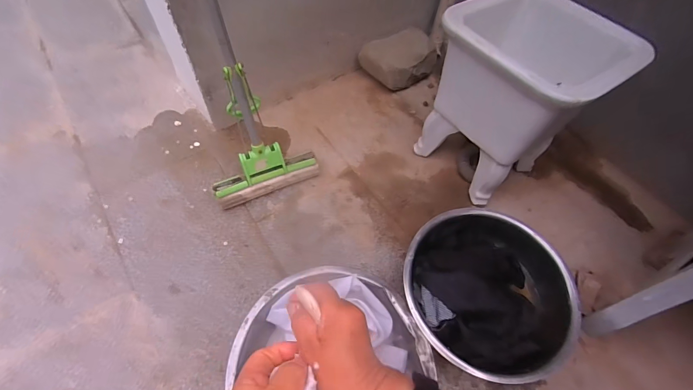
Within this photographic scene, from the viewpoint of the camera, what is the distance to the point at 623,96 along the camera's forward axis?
92.6cm

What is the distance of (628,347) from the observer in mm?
722

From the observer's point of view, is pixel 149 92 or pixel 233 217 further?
pixel 149 92

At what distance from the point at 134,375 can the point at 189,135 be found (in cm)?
62.5

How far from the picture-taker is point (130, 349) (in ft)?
2.260

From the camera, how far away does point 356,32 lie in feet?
3.587

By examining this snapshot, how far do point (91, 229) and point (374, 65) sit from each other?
90.4 cm

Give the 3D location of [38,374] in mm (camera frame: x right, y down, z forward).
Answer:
(-594, 345, 660)

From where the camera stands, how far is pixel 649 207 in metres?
0.893

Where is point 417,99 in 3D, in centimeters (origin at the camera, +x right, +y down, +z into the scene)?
(22.7, -30.7, 110.1)

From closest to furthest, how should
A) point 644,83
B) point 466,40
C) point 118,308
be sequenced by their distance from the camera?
point 466,40 < point 118,308 < point 644,83

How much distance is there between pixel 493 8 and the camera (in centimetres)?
81.5

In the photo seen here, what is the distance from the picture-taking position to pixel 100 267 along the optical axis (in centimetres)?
78.5

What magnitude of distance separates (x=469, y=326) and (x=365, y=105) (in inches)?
28.65

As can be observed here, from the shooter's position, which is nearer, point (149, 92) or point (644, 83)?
point (644, 83)

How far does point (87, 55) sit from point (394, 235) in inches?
48.14

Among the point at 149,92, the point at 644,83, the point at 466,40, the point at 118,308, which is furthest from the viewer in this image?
the point at 149,92

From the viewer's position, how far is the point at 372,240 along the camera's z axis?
2.747 ft

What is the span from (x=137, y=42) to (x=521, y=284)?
142.6 cm

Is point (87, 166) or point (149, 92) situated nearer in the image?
point (87, 166)

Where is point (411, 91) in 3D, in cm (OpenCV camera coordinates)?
(21.2, -34.0, 112.0)

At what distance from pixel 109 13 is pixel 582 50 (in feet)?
5.216

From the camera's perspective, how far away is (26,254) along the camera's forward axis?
79.6 cm
